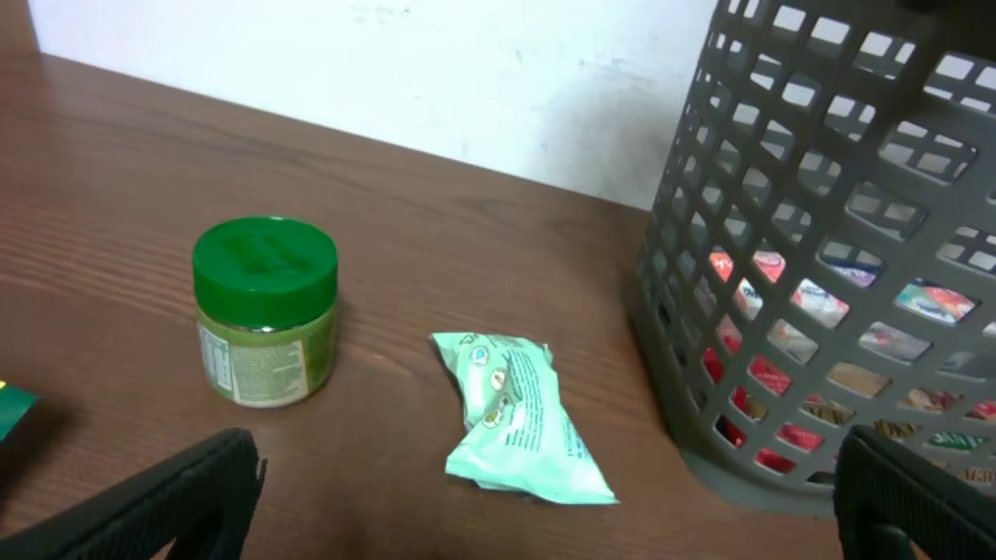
Nudging the green-lidded jar located at 268,255 so it sits further from the image's vertical centre line means moving it which way, left or right?
1) left
2) right
1)
To touch the mint-green packet located at 520,451 and then the green-lidded jar located at 268,255, should the gripper travel to the right or left?
1) right
2) left
2)
